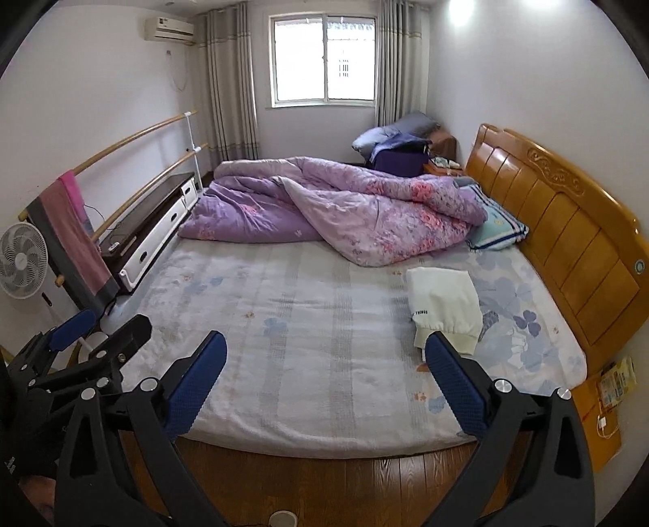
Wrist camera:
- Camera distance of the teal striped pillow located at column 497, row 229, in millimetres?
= 1101
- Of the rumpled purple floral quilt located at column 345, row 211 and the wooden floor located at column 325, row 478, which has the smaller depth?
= wooden floor
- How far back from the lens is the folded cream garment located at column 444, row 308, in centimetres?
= 68.2
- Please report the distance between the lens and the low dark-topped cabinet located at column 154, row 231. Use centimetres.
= 184.4
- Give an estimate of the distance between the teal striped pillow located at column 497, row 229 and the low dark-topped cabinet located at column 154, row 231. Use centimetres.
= 255.6
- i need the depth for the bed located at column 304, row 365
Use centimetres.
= 69.8
